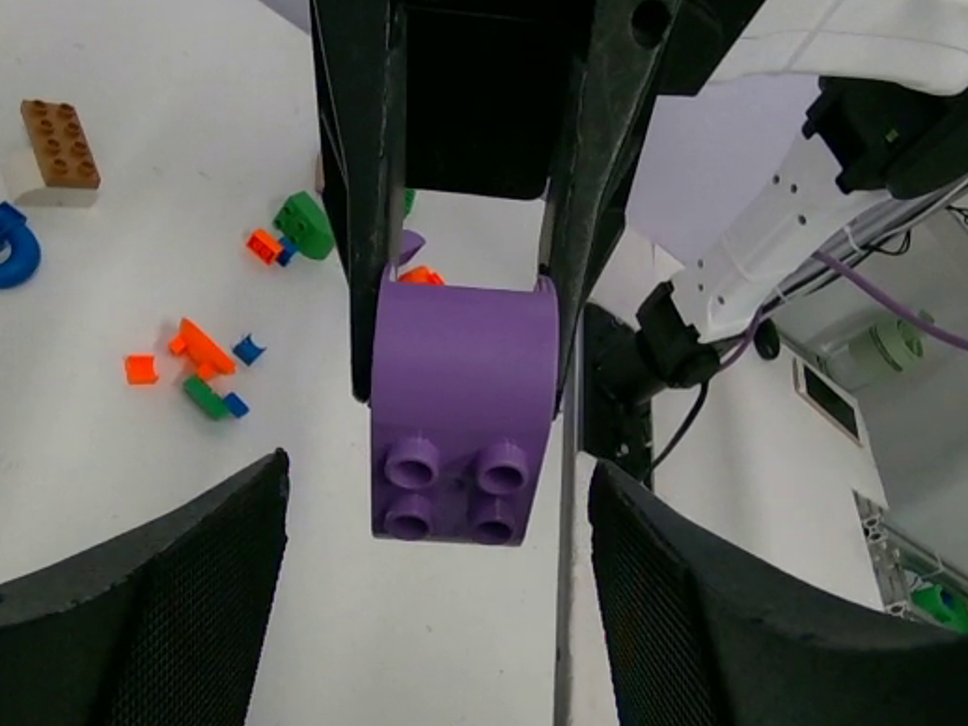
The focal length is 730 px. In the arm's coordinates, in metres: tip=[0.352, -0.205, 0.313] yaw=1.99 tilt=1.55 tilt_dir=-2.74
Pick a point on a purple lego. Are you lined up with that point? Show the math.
Purple lego: pixel (463, 370)
Spot straight below the gripper: (434, 470)
Gap right in the picture ≈ -0.013 m (measured parallel to the ground, though from here the point appears right of the landing spot)
Gap up in the picture ≈ -0.001 m
Picture right, in the arm's axes = (cos(yaw), sin(yaw)) = (cos(1.99), sin(1.99)) = (-0.407, 0.913)
Picture up, in the arm's axes = (-sin(yaw), cos(yaw)) = (-0.913, -0.407)
Move = gap right × picture right + gap up × picture up = -0.013 × (-0.407, 0.913) + (-0.001) × (-0.913, -0.407) = (0.006, -0.011) m
Target = tip + move = (0.352, -0.205) + (0.006, -0.011) = (0.358, -0.216) m
Length of the move = √(0.006² + (-0.011)²) = 0.013 m
Lined up (within 0.02 m)? 0.013 < 0.02, so yes
